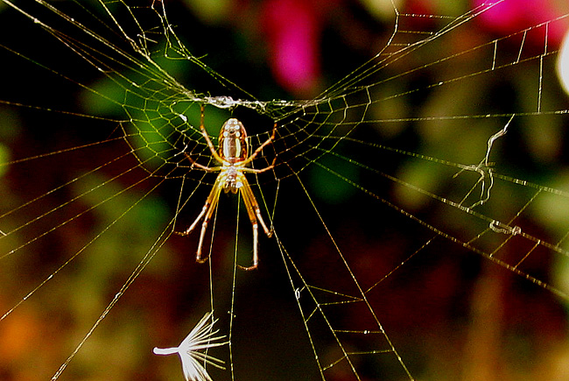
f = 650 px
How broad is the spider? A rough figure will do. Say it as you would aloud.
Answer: one centimetre
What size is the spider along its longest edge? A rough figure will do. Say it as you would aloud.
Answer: two centimetres
